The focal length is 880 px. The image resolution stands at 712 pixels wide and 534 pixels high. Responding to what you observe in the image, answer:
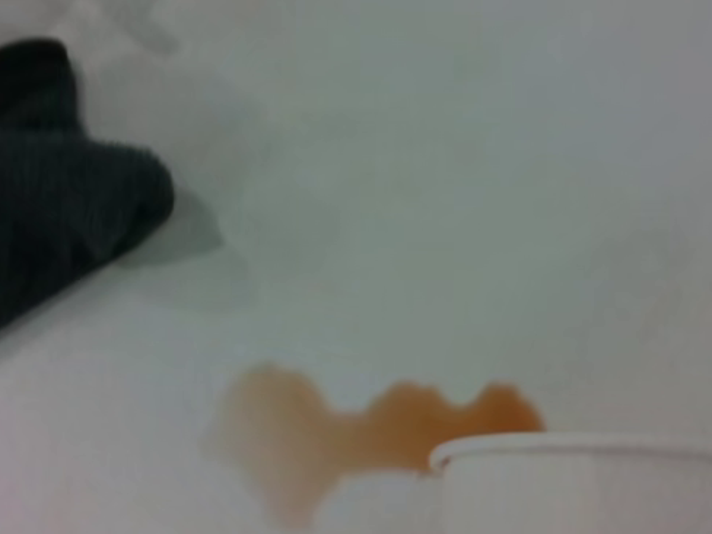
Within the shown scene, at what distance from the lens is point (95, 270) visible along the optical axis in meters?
0.28

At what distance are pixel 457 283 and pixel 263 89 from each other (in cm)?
9.9

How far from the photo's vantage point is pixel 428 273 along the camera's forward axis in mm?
272

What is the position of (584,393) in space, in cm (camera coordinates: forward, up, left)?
(25.3, -3.6, -6.5)

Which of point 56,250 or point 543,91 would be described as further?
point 543,91

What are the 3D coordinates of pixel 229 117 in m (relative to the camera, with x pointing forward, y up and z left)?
(0.302, 0.051, 0.043)

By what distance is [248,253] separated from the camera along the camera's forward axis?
0.914 feet

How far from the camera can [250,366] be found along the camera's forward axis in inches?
10.32

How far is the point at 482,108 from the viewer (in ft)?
0.98

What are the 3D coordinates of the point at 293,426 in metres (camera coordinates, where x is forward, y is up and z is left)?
(0.253, -0.046, 0.018)

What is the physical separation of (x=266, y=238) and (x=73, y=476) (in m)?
0.09

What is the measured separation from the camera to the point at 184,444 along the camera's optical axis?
0.25m

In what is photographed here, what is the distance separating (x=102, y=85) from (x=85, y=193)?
70 millimetres

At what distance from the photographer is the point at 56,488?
0.821 ft

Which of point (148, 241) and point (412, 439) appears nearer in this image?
point (412, 439)

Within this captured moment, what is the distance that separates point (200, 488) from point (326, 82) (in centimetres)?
14.2

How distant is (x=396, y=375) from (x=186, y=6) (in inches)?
6.34

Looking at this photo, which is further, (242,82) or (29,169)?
(242,82)

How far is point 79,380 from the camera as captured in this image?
0.865ft

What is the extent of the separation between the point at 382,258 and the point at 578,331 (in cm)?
6.3

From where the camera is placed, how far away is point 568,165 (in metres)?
0.29
